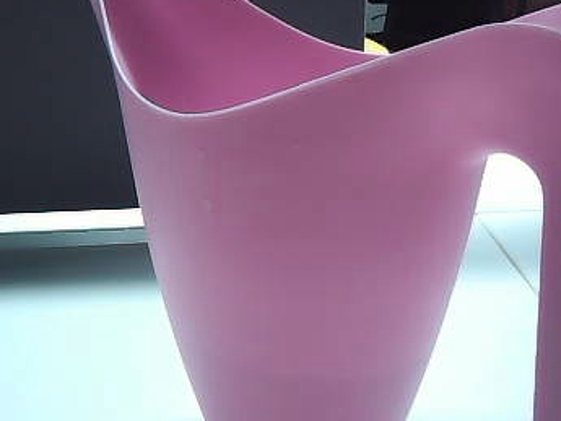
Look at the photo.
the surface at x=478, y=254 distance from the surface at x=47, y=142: 35.3cm
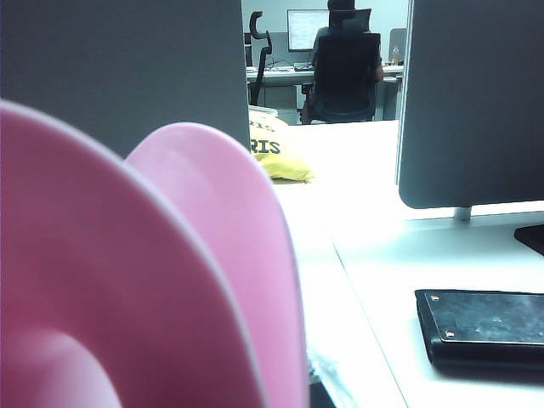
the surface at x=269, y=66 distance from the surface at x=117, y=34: 332.6cm
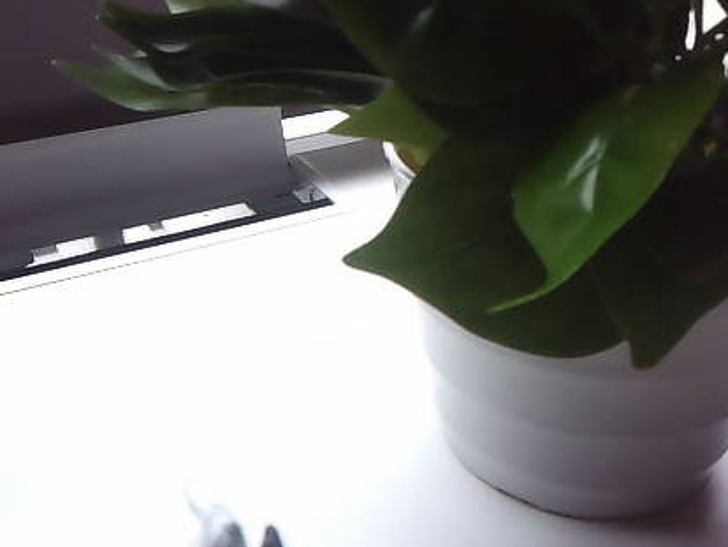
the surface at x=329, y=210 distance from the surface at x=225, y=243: 8.1cm
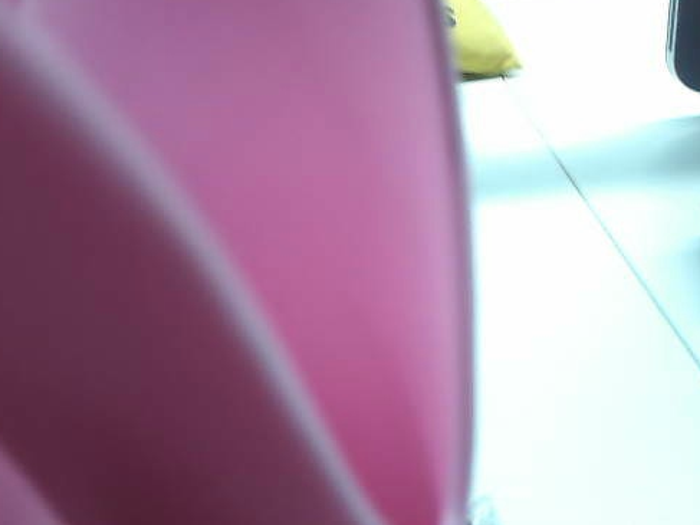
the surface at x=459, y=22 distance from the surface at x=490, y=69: 6.0cm
